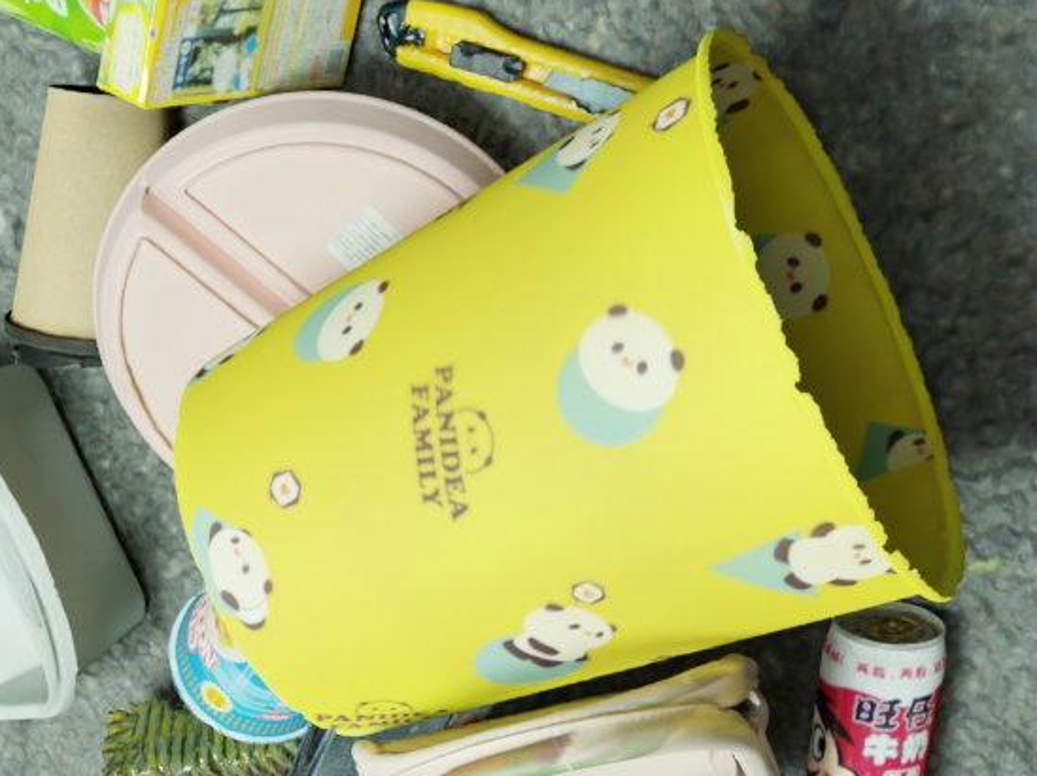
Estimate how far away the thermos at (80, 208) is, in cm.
88.8
